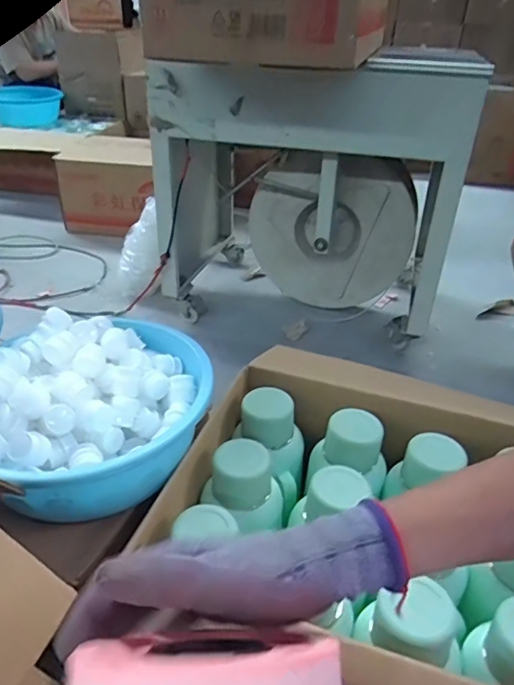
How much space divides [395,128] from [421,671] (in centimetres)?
98.0

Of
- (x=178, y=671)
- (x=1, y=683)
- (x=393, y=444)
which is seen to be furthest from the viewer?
(x=393, y=444)

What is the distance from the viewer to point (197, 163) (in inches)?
60.55

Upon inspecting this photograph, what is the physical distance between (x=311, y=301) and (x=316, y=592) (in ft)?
4.575

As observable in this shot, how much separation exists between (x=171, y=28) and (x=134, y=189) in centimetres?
103.9

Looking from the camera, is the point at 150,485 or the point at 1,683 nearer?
the point at 1,683

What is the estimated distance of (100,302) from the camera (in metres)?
1.661

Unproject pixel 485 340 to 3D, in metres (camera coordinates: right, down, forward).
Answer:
(0.714, -0.006, 1.605)

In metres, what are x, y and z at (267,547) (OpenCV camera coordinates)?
(0.006, 0.110, 0.275)

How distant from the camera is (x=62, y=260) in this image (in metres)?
1.870

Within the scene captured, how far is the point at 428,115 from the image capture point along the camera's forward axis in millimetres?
1012

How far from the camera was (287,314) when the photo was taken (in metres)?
1.599

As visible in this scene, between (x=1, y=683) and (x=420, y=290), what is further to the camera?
(x=420, y=290)

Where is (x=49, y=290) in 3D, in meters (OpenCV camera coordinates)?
(-0.687, -0.171, 1.693)

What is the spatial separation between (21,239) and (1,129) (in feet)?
2.143

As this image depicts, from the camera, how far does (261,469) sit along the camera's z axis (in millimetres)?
724

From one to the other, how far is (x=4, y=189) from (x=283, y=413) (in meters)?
2.123

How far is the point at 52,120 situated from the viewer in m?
2.438

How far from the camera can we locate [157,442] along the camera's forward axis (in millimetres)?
672

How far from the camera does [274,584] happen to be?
26.1cm

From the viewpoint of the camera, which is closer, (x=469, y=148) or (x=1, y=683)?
(x=1, y=683)

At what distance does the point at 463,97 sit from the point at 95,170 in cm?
135.3

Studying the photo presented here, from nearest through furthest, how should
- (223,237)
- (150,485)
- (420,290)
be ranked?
(150,485) → (420,290) → (223,237)
